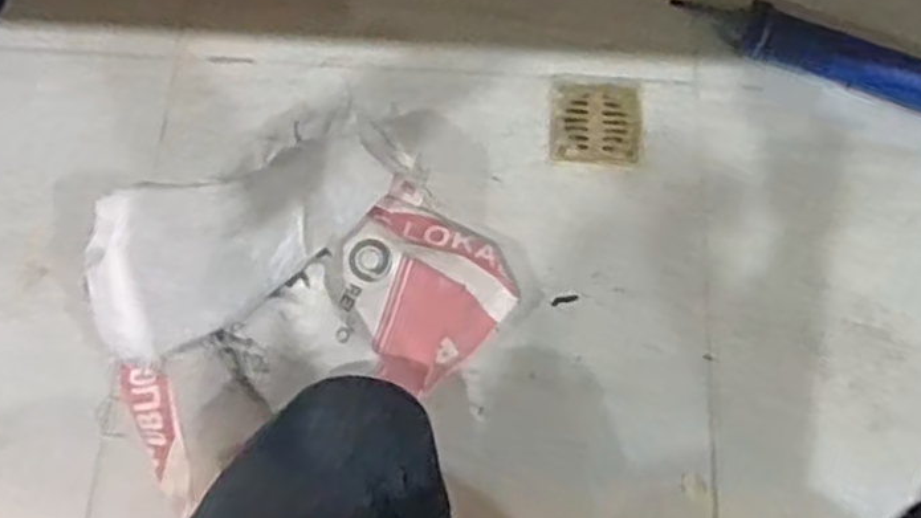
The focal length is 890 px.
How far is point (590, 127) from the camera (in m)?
1.018
